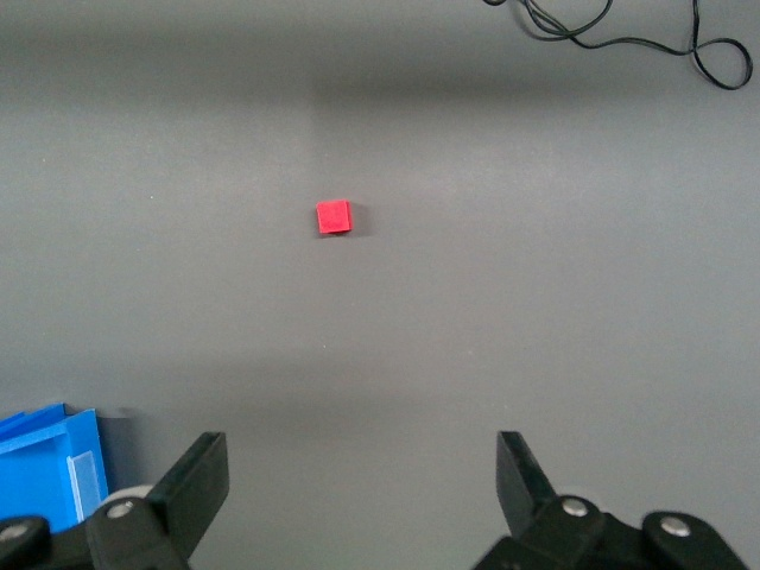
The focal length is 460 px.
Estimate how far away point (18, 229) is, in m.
0.608
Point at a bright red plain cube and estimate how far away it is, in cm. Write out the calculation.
Position in the image: (334, 214)
Opposite edges: (332, 201), (336, 232)
Size in the image = √((336 - 332)² + (232 - 201)²) = 31 px
True size ≈ 3.8 cm
Distance from the camera = focal length · true size / size in the image = 460 · 3.8 / 31 = 56.4 cm
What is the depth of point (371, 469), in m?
0.617
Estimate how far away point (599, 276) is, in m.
0.577
